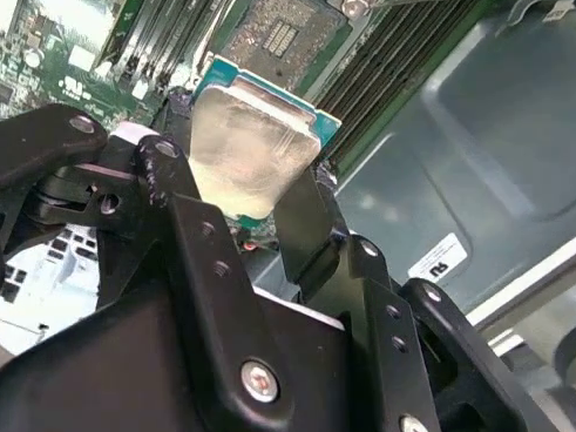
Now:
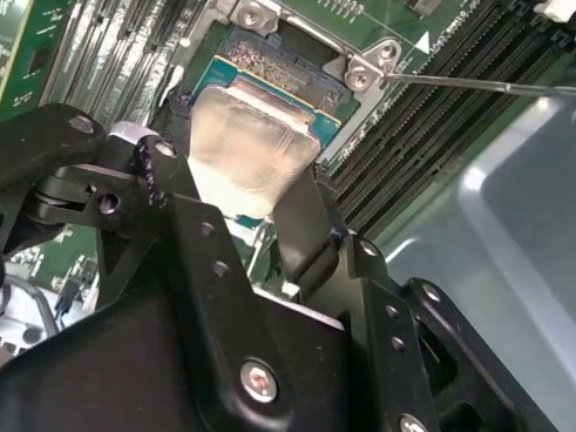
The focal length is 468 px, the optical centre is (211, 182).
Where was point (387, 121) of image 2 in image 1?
[371, 41]
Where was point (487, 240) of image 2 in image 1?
[439, 120]
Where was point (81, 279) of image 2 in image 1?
hidden
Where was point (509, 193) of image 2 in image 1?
[455, 89]
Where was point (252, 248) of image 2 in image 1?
hidden
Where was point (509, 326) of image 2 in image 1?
[450, 166]
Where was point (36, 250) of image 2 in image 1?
hidden
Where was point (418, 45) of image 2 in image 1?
out of view
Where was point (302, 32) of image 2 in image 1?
out of view
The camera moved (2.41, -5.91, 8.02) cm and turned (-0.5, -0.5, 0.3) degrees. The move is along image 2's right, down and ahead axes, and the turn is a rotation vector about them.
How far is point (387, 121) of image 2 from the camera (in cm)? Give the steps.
In image 1: (371, 41)
Lens distortion: small
With the camera's turn undone = (371, 41) rotated by (0.5, 0.5, -0.3) degrees = (375, 35)
Disparity in y = 35 − 121 = -86 px
Pixels from centre = 35 − 182 = -147 px
Depth = (focal length × move down − pixels from centre × move ahead) ÷ disparity = (468 × (-5.91) − (-147) × 8.02) ÷ (-86) = (-2765.88 − (-1178.94)) ÷ (-86) = -1586.94 ÷ (-86) = 18.5 cm
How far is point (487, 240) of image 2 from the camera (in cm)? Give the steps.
In image 1: (439, 120)
Lens distortion: small
With the camera's turn undone = (439, 120) rotated by (0.5, 0.5, -0.3) degrees = (444, 114)
Disparity in y = 114 − 240 = -126 px
Pixels from centre = 114 − 182 = -68 px
Depth = (focal length × move down − pixels from centre × move ahead) ÷ disparity = (468 × (-5.91) − (-68) × 8.02) ÷ (-126) = (-2765.88 − (-545.36)) ÷ (-126) = -2220.52 ÷ (-126) = 17.6 cm
